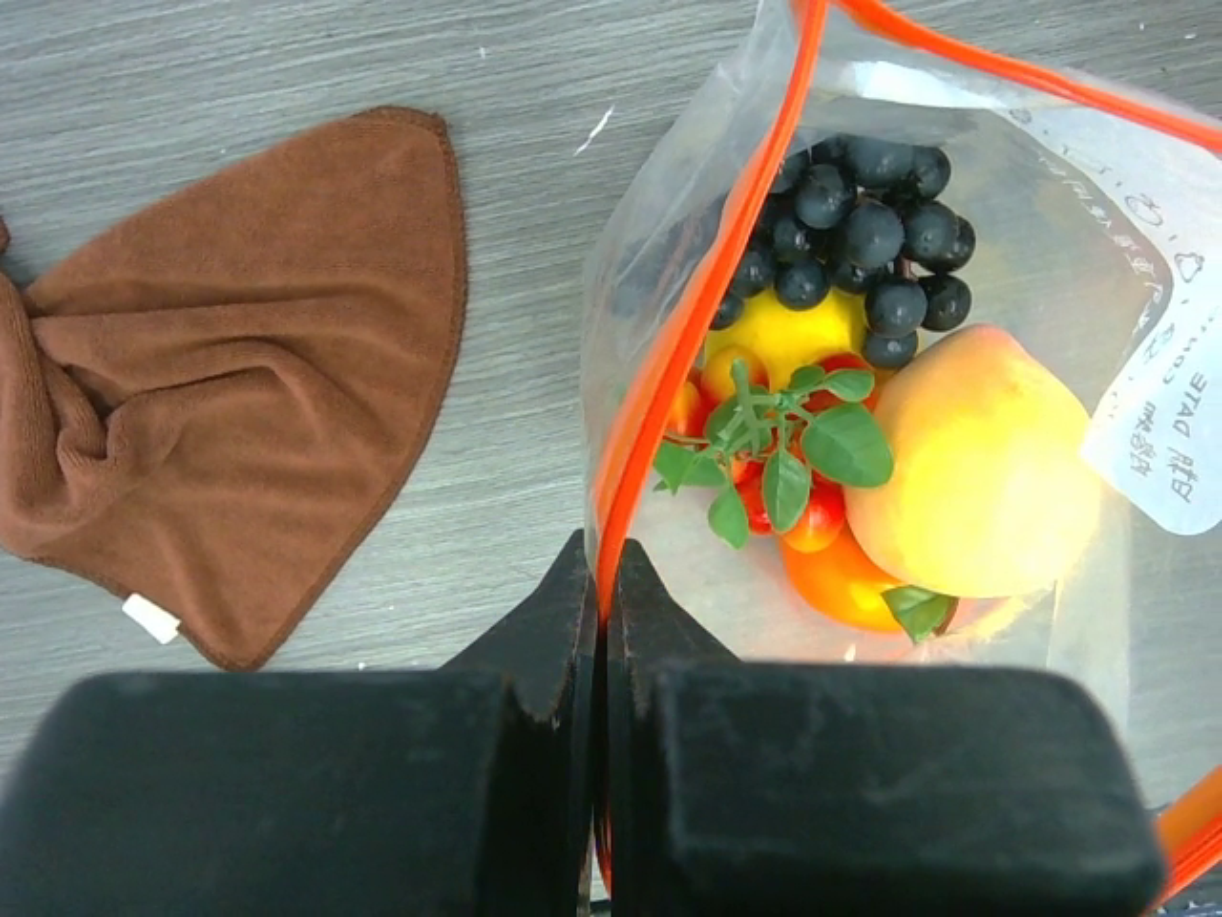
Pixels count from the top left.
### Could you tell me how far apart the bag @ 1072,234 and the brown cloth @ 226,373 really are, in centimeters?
37.9 centimeters

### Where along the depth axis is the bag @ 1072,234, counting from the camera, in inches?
13.0 inches

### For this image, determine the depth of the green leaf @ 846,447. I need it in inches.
9.0 inches

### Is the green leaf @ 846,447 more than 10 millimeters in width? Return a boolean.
True

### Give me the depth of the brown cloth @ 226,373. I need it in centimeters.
32.4 centimeters

